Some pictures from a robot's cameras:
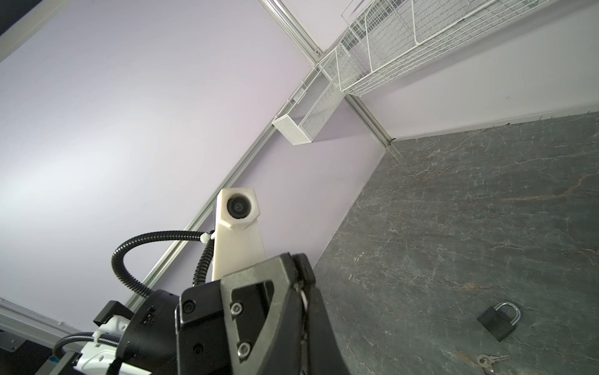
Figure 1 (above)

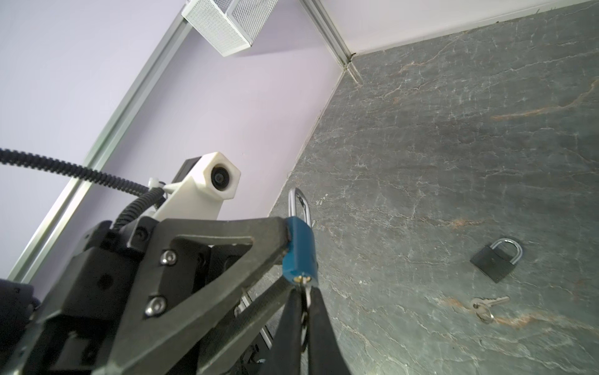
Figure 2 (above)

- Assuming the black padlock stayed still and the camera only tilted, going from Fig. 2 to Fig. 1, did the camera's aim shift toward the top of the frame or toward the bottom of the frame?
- Toward the top of the frame
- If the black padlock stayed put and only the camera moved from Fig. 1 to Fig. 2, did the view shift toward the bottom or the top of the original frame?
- The bottom
